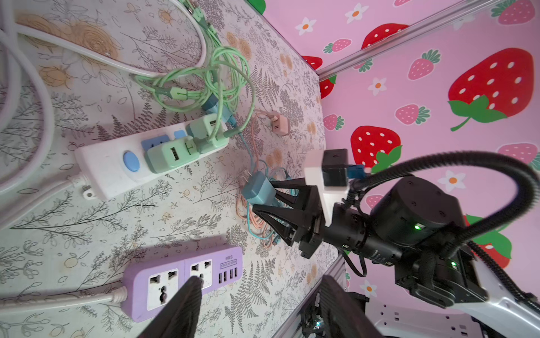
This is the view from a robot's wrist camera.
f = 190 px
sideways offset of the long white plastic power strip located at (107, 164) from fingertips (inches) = left by 6
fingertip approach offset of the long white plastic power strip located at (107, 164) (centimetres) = 11
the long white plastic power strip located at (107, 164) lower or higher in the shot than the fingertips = higher
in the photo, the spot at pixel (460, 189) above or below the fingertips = above
